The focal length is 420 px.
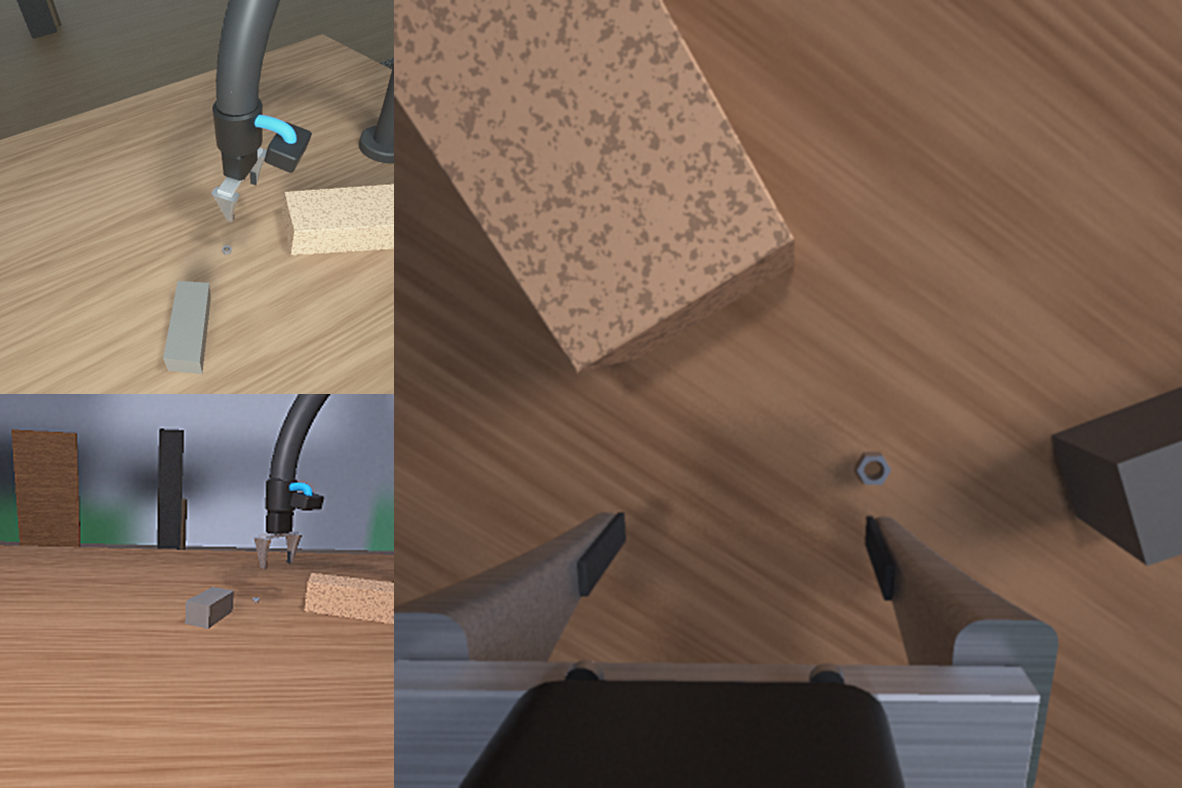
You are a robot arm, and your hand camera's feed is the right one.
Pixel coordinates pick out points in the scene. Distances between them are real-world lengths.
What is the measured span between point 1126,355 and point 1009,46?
131mm

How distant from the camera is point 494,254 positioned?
0.579ft

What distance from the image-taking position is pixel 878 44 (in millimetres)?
161

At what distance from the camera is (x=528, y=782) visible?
0.139ft

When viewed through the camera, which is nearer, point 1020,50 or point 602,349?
point 602,349

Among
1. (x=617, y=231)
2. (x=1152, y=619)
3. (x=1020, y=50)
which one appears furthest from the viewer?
(x=1152, y=619)

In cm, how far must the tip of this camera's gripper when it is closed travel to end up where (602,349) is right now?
6.8

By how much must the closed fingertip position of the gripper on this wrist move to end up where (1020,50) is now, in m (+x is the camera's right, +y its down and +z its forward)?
(0.101, -0.170, 0.037)

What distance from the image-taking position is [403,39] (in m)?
0.113

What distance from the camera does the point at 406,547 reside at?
200 mm

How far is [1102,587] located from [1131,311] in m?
0.126

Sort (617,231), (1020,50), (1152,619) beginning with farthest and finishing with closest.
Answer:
(1152,619)
(1020,50)
(617,231)

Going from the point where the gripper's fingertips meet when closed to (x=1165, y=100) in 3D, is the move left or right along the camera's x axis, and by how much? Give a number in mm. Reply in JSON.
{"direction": "right", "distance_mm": 158}

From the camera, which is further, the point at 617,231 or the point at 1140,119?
the point at 1140,119

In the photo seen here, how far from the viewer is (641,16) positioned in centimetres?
11.1

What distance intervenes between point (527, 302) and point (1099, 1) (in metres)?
0.252

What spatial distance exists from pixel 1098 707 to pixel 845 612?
0.135 m

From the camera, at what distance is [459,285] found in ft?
0.586

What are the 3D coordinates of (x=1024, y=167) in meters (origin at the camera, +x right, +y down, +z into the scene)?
(0.094, -0.090, 0.167)

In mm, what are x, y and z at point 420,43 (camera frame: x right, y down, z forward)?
(-99, -94, 113)

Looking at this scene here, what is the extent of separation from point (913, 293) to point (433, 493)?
0.234m

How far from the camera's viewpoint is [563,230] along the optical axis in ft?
0.396

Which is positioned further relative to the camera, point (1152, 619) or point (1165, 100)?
point (1152, 619)

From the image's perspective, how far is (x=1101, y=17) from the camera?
6.21 inches

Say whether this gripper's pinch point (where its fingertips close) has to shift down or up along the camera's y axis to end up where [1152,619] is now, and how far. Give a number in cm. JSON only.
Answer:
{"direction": "down", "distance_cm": 6.7}

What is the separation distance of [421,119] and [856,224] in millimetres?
141

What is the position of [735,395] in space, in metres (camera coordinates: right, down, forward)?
(-0.023, 0.001, 0.185)
